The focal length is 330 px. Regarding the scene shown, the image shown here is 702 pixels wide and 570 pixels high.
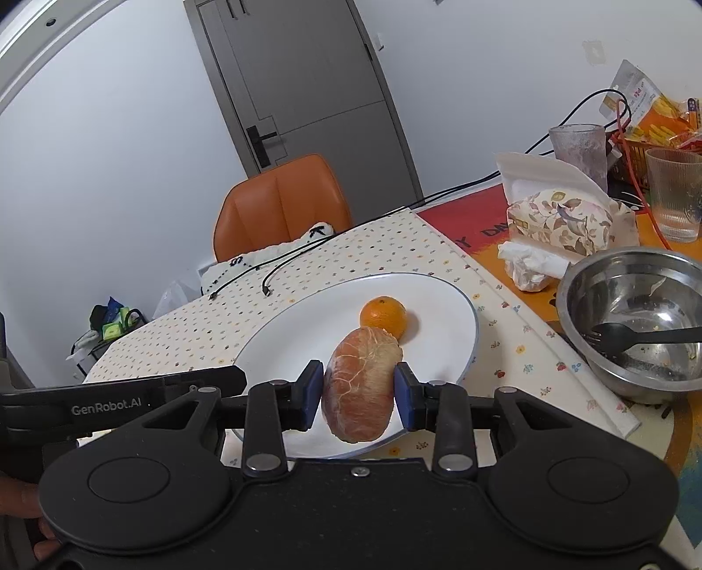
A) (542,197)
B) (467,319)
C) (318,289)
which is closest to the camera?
(467,319)

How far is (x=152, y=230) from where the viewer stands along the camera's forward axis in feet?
5.181

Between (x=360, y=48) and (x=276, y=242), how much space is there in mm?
1274

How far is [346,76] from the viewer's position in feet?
4.895

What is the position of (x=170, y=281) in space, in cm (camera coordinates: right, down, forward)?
(-113.0, -4.7, 171.6)

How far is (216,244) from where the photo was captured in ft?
3.190

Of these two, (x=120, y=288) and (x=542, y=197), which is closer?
(x=542, y=197)

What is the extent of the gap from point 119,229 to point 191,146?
0.653 meters

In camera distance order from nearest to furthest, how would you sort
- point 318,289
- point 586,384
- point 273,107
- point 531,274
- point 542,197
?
1. point 586,384
2. point 531,274
3. point 542,197
4. point 318,289
5. point 273,107

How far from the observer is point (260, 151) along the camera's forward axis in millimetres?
1562

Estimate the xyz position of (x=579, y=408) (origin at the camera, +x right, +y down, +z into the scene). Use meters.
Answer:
(0.133, 0.073, 0.158)

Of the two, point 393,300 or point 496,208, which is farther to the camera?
point 496,208

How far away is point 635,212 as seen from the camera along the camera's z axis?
1.066 feet

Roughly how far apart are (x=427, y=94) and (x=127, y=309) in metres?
1.981

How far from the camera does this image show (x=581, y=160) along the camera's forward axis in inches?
11.82

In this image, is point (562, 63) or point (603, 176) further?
point (562, 63)

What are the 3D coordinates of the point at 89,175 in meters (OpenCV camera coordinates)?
(-1.594, -0.672, 1.338)

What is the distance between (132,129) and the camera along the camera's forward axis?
132.4cm

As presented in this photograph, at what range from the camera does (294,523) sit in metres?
0.041

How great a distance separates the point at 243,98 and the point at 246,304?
1.454 meters

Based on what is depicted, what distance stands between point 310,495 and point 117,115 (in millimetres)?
2086

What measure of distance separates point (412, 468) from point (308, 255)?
0.537 m

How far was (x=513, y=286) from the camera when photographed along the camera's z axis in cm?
29.7
